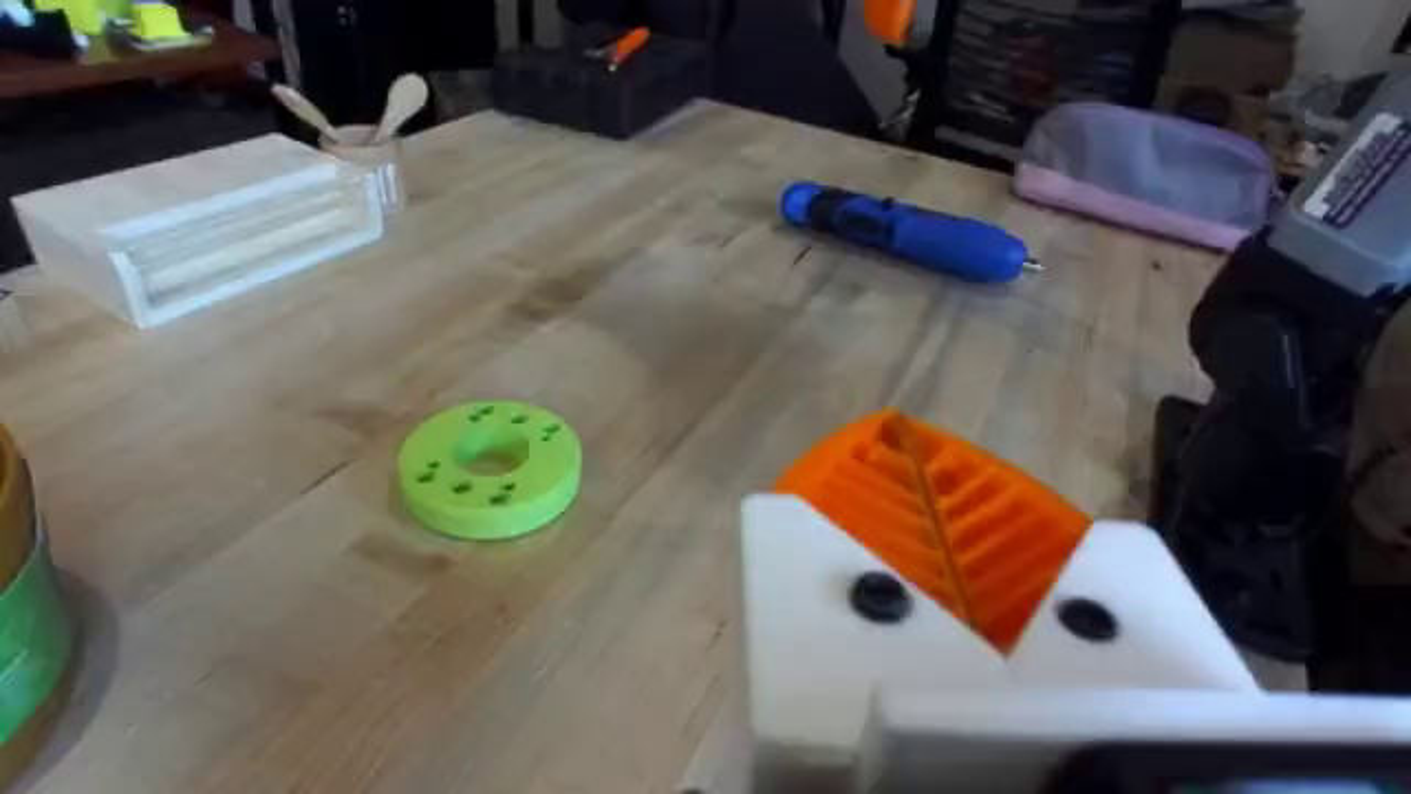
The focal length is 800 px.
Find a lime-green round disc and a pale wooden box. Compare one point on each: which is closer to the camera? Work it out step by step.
Lime-green round disc: at (492, 455), depth: about 41.2 cm
Pale wooden box: at (164, 234), depth: about 50.3 cm
Depths: 41.2 < 50.3
Closer to the camera: lime-green round disc
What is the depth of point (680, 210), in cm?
71.7
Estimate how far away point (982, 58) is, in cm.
170.5
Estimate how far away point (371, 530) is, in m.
0.378
